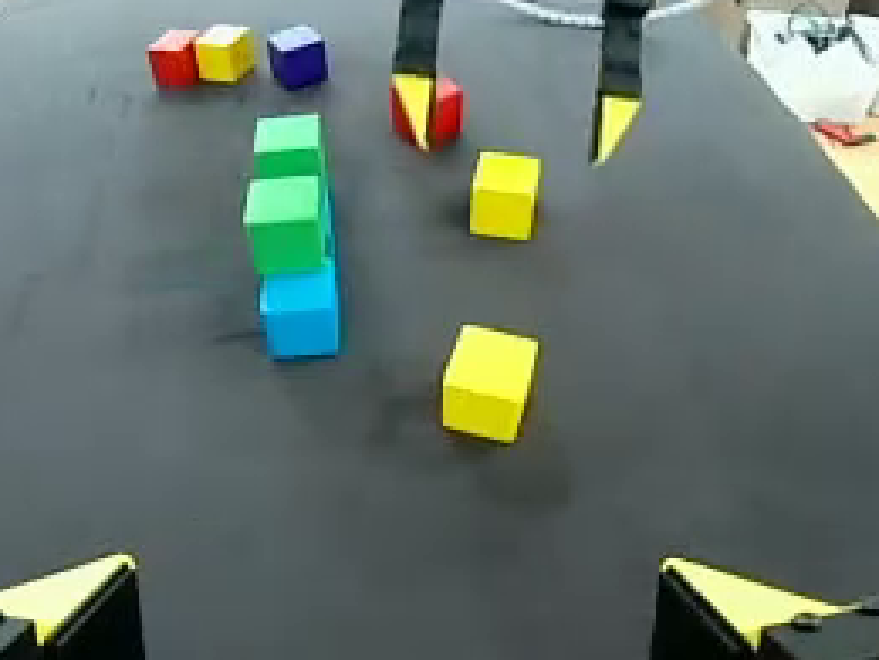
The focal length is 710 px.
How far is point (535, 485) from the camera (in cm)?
26.6
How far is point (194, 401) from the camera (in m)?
0.298
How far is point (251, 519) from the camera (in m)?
0.260
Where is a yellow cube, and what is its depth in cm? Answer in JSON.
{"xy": [491, 363], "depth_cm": 27.0}
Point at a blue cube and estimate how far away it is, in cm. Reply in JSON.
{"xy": [299, 302], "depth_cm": 29.3}
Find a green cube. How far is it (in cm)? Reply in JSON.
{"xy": [282, 218], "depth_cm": 28.5}
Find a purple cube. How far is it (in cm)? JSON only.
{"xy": [299, 49], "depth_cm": 44.8}
